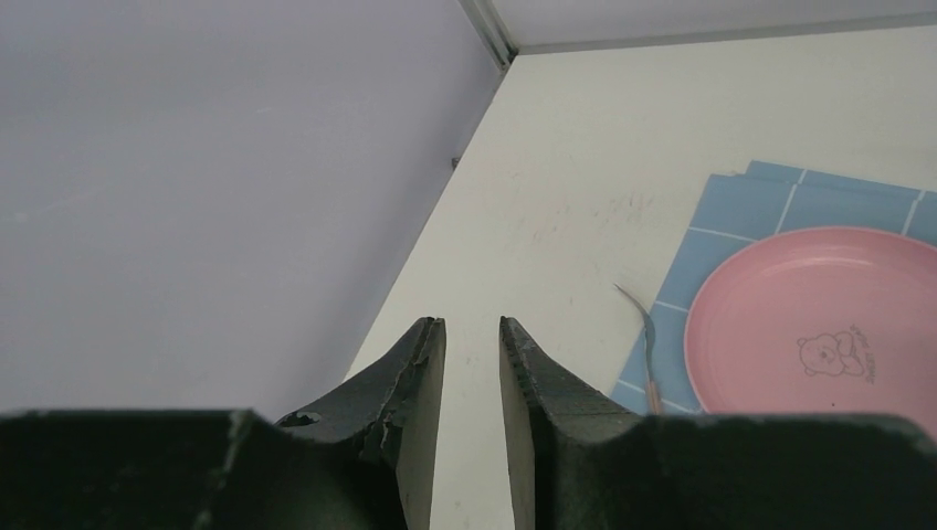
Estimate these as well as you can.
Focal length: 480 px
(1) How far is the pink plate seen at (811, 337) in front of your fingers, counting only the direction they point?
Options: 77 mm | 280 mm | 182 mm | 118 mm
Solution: 118 mm
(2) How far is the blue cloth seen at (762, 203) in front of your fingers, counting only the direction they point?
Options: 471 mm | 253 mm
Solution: 253 mm
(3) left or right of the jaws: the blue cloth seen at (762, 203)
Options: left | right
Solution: right
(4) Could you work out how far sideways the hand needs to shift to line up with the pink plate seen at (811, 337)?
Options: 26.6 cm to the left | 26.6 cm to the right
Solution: 26.6 cm to the right
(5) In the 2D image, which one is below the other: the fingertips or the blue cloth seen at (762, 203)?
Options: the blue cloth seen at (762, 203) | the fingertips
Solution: the fingertips
